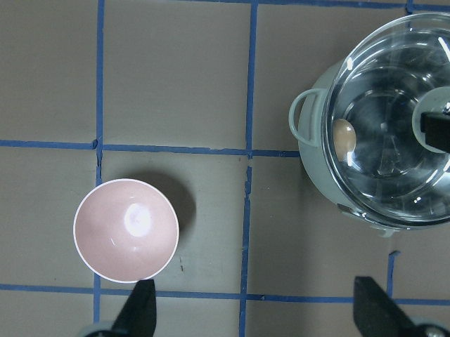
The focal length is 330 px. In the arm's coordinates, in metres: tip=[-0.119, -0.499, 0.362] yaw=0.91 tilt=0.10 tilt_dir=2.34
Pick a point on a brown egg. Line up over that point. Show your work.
Brown egg: at (344, 136)
Going straight down, the gripper lands at: (233, 203)
Error right in the image ≈ 0.151 m
Error up in the image ≈ 0.097 m
Image right, in the arm's axes = (cos(yaw), sin(yaw)) = (cos(0.91), sin(0.91)) = (0.614, 0.790)
Image up, in the arm's axes = (-sin(yaw), cos(yaw)) = (-0.790, 0.614)
Move = error right × image right + error up × image up = 0.151 × (0.614, 0.790) + 0.097 × (-0.790, 0.614) = (0.016, 0.179) m
Target = tip + move = (-0.119, -0.499) + (0.016, 0.179) = (-0.103, -0.320) m
Length of the move = √(0.016² + 0.179²) = 0.180 m
Lined up before moving (within 0.02 m)? 0.180 ≥ 0.02, so no
